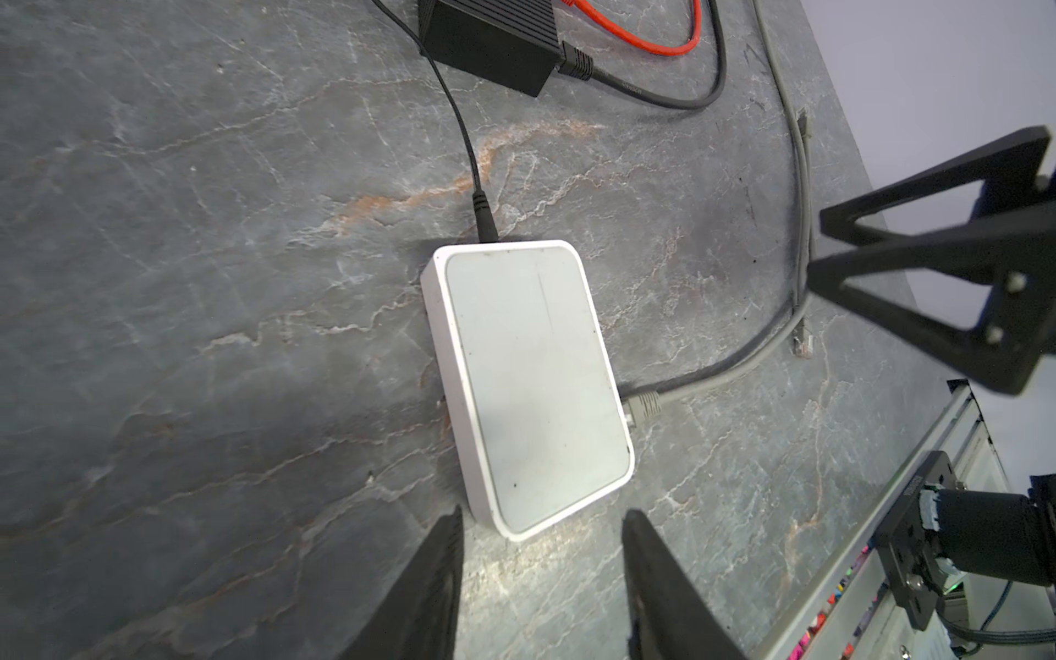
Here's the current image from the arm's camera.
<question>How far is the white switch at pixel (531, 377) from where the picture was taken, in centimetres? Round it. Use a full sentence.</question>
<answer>The distance from the camera to the white switch at pixel (531, 377) is 15 centimetres.</answer>
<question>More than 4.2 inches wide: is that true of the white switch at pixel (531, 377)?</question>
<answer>no</answer>
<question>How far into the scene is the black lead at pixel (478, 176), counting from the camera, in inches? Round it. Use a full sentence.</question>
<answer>The depth of the black lead at pixel (478, 176) is 7 inches.</answer>
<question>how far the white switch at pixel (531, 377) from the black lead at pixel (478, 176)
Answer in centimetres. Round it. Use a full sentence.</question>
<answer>The white switch at pixel (531, 377) and the black lead at pixel (478, 176) are 10 centimetres apart.</answer>
